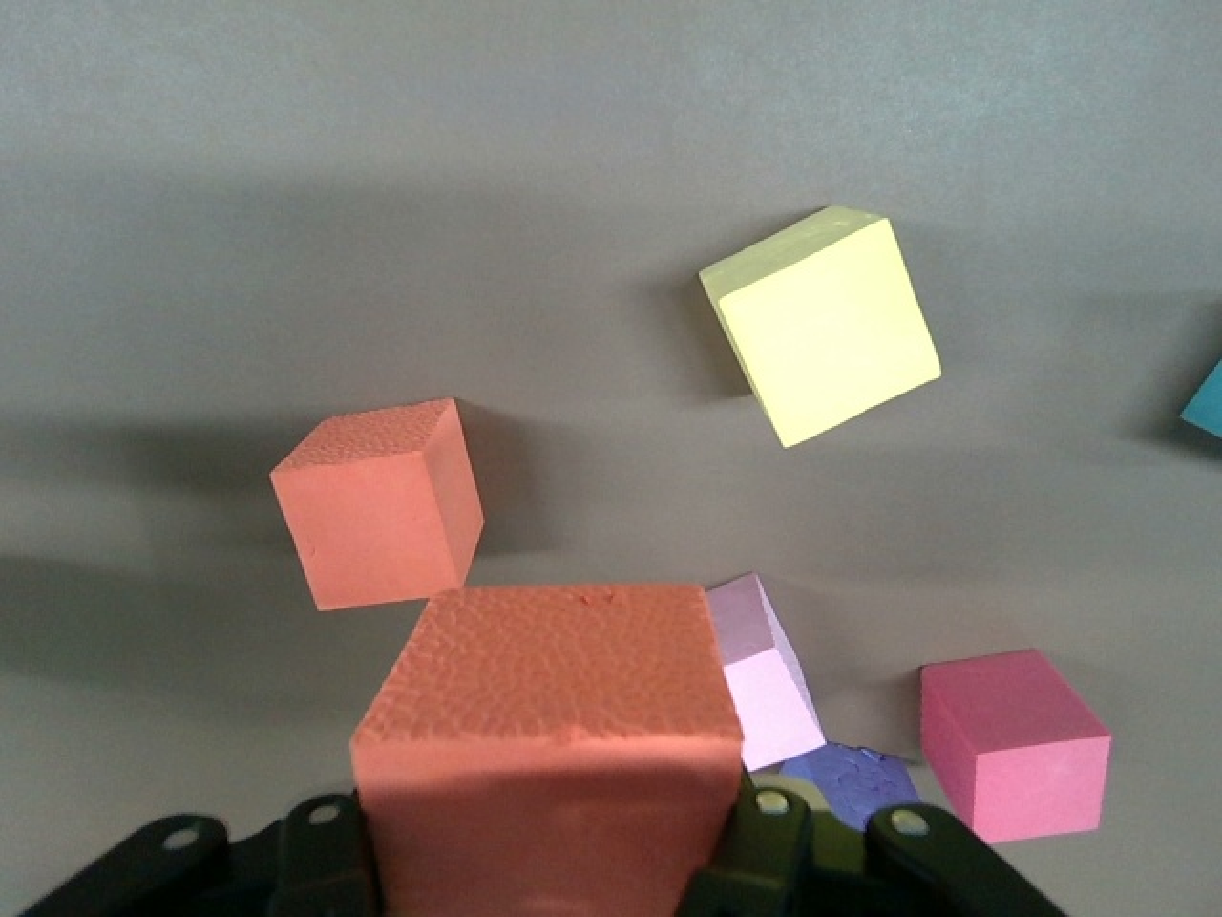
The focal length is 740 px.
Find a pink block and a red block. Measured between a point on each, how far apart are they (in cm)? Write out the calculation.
Pink block: pixel (764, 673), depth: about 30.6 cm
Red block: pixel (1011, 742), depth: about 32.5 cm
Gap across the image: about 11.9 cm
Depth gap = 32.5 - 30.6 = 1.9 cm
Total distance = sqrt(gap across the image^2 + depth gap^2) = sqrt(11.9^2 + 1.9^2) = 12.1 cm
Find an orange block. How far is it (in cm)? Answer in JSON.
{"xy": [548, 734], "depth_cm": 11.1}
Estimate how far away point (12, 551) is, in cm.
35.2
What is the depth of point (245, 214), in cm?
29.1
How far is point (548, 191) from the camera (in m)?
0.29
